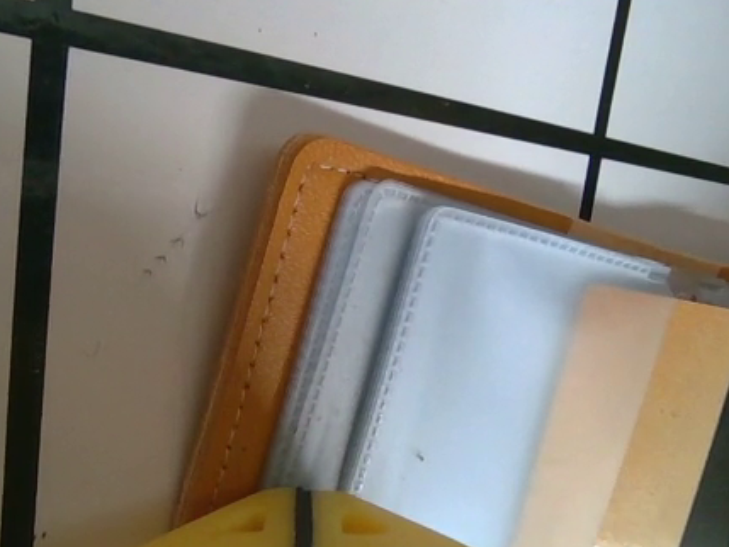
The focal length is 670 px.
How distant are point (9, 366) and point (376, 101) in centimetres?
6.1

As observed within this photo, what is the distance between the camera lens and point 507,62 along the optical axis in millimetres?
113

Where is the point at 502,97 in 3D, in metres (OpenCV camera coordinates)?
(0.022, -0.029, 0.114)

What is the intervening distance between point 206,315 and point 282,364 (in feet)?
0.041

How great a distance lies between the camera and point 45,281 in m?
0.074

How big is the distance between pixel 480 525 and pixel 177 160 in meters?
0.073

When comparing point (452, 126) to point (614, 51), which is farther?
point (614, 51)

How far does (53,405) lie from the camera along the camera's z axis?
77 millimetres

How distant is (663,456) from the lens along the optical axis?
0.401ft

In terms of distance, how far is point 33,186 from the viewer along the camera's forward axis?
0.233 feet

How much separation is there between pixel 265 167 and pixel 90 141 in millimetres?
23

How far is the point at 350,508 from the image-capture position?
0.085 meters

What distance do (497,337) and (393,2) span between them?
51mm

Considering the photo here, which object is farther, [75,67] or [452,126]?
[452,126]

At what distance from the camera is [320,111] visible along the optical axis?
93 mm

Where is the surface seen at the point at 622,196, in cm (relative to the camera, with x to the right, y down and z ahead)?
(5.1, -1.5, 14.0)

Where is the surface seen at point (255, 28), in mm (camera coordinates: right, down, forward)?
(-14, -31, 84)

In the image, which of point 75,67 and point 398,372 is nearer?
point 75,67

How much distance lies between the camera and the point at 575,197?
0.131 meters

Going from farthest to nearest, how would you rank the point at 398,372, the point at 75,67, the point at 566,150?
the point at 566,150, the point at 398,372, the point at 75,67

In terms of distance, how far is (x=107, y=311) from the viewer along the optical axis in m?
0.079

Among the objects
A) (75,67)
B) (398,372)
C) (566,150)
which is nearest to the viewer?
(75,67)

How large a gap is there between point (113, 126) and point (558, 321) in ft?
0.232
